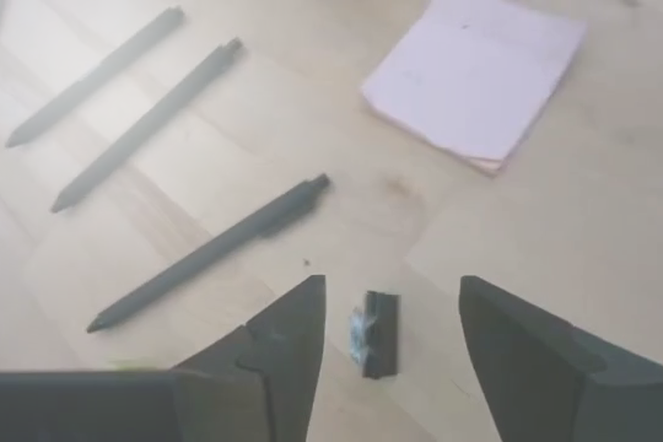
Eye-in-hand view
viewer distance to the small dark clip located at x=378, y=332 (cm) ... 16.5
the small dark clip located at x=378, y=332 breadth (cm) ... 2.0
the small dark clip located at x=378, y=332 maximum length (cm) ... 3.5
